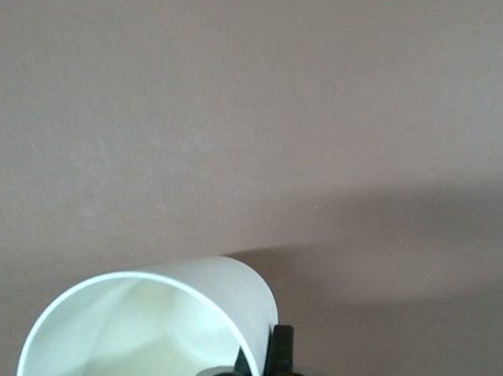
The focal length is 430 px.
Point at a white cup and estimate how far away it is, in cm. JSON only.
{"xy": [149, 338], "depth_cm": 19.5}
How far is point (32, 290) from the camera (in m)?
0.22
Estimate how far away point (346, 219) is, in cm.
22.0
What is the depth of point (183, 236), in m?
0.22
